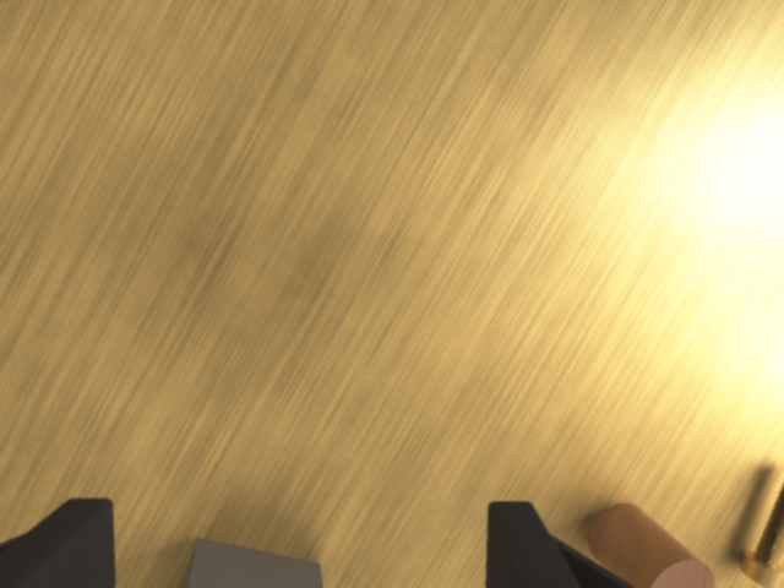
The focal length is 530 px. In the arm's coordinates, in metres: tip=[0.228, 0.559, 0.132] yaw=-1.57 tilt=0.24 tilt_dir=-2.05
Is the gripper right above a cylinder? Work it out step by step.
Cylinder: pixel (644, 551)
Where the gripper would land: (287, 392)
Offset right in the picture ≈ 0.137 m
Offset up in the picture ≈ -0.066 m
Picture right, in the arm's axes = (cos(yaw), sin(yaw)) = (cos(-1.57), sin(-1.57)) = (0.001, -1.000)
Picture up, in the arm's axes = (-sin(yaw), cos(yaw)) = (1.000, 0.001)
Move = offset right × picture right + offset up × picture up = 0.137 × (0.001, -1.000) + (-0.066) × (1.000, 0.001) = (-0.066, -0.137) m
Goal = tip + move = (0.228, 0.559) + (-0.066, -0.137) = (0.162, 0.422) m
Length of the move = √((-0.066)² + (-0.137)²) = 0.152 m
Lined up (within 0.02 m)? 0.152 ≥ 0.02, so no
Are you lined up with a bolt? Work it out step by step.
Bolt: pixel (768, 550)
Where the gripper would land: (287, 392)
Offset right in the picture ≈ 0.221 m
Offset up in the picture ≈ -0.091 m
Picture right, in the arm's axes = (cos(yaw), sin(yaw)) = (cos(-1.57), sin(-1.57)) = (0.001, -1.000)
Picture up, in the arm's axes = (-sin(yaw), cos(yaw)) = (1.000, 0.001)
Move = offset right × picture right + offset up × picture up = 0.221 × (0.001, -1.000) + (-0.091) × (1.000, 0.001) = (-0.091, -0.221) m
Goal = tip + move = (0.228, 0.559) + (-0.091, -0.221) = (0.137, 0.338) m
Length of the move = √((-0.091)² + (-0.221)²) = 0.239 m
Lined up (within 0.02 m)? 0.239 ≥ 0.02, so no
